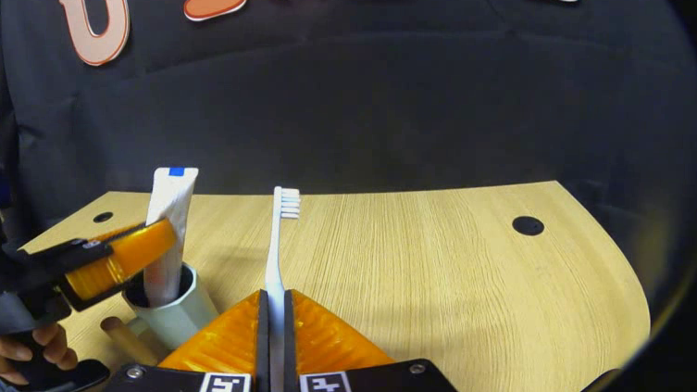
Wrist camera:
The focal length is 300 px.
For this image, is the toothpaste at (174, 197) less than 3.5 inches away from the camera? No
how far away is the toothpaste at (174, 197) from the desktop at (463, 286)
Use inches. A rough figure will do. Just the number. 12
Can you estimate how far the cup at (176, 309) is from pixel (406, 39)? Use inches. A rough figure will do. Just the number. 17
Out of the cup at (176, 309) and the desktop at (463, 286), which one is the farther away? desktop
what depth is pixel (50, 185) at
Use inches. A rough figure will do. Just the number. 24
Give me the depth of pixel (247, 78). Use inches. A rough figure will do. Just the number. 16
Depth reading at pixel (406, 39)? Use inches. A rough figure will do. Just the number. 13
Range to pixel (489, 280)? Use inches. A rough figure will do. Just the number. 11
